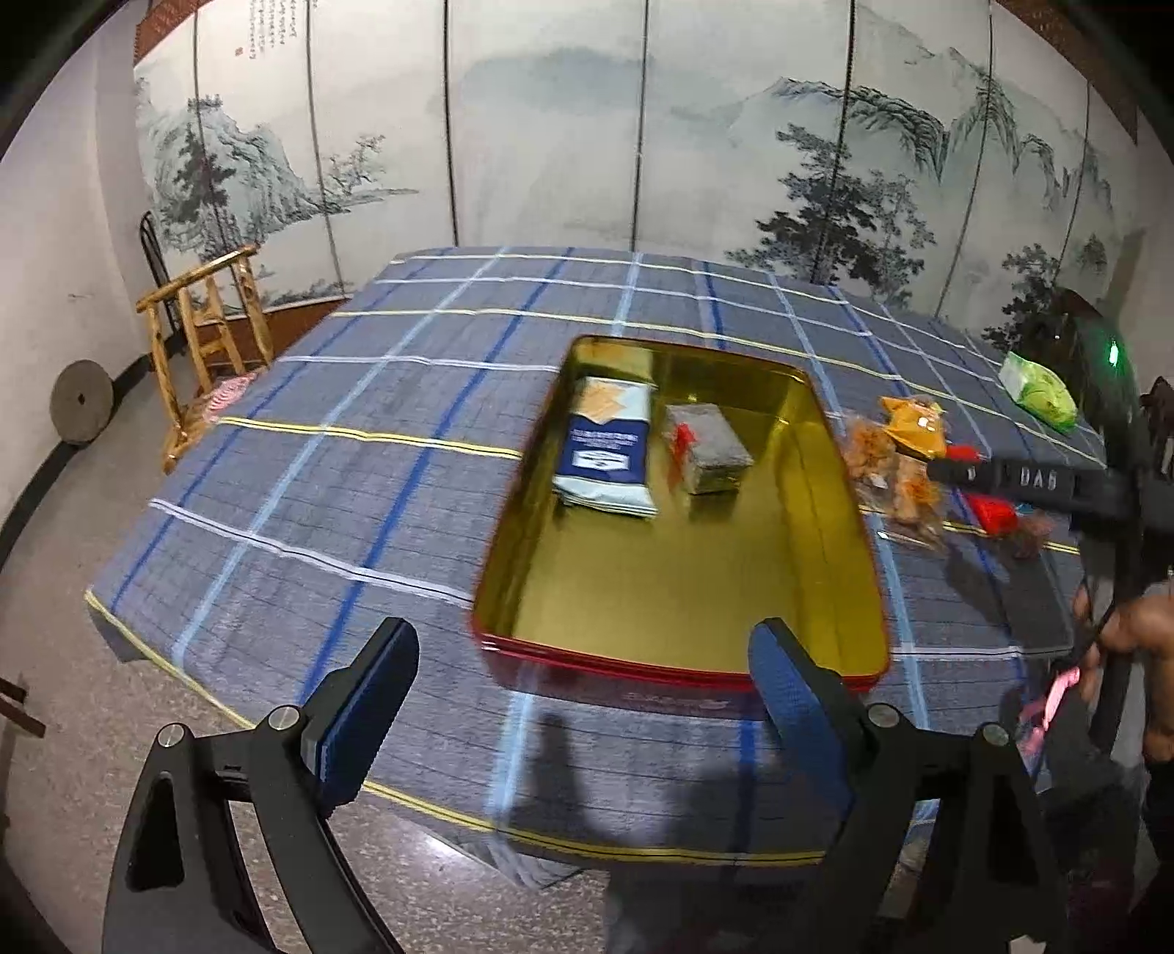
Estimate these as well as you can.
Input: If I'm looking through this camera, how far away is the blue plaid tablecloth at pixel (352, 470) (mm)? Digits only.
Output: 282
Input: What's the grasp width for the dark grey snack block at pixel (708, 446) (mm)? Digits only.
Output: 45
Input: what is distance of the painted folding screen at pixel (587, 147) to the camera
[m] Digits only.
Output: 0.871
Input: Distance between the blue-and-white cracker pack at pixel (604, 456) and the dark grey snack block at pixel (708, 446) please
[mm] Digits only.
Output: 63
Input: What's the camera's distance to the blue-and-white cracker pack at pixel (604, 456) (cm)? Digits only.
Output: 26.9
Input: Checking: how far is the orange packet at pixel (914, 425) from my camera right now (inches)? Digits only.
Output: 11.7
